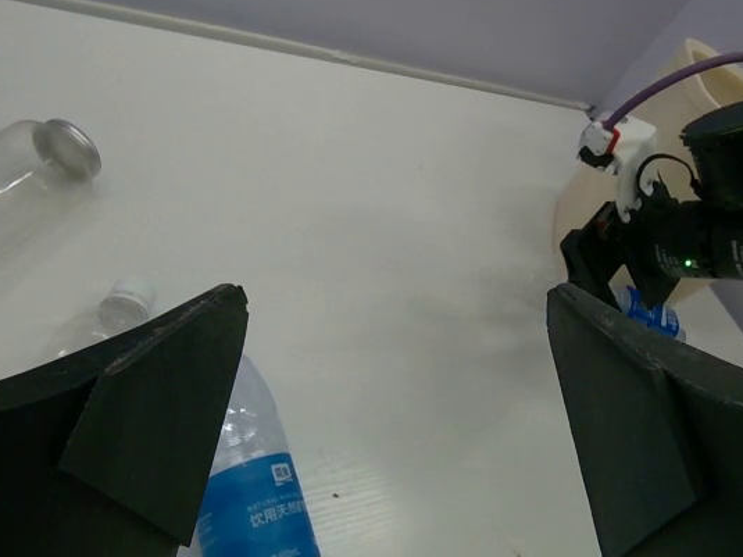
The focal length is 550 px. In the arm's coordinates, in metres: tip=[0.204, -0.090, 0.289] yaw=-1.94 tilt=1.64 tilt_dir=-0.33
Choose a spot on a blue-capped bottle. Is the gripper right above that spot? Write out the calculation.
Blue-capped bottle: at (254, 516)
Going straight down, the gripper lands at: (226, 522)
Offset right in the picture ≈ 0.014 m
Offset up in the picture ≈ 0.003 m
Picture right, in the arm's axes = (cos(yaw), sin(yaw)) = (cos(-1.94), sin(-1.94)) = (-0.361, -0.933)
Picture up, in the arm's axes = (-sin(yaw), cos(yaw)) = (0.933, -0.361)
Move = offset right × picture right + offset up × picture up = 0.014 × (-0.361, -0.933) + 0.003 × (0.933, -0.361) = (-0.002, -0.014) m
Goal = tip + move = (0.204, -0.090) + (-0.002, -0.014) = (0.202, -0.104) m
Distance to move = √((-0.002)² + (-0.014)²) = 0.014 m
Lined up (within 0.02 m)? 0.014 < 0.02, so yes
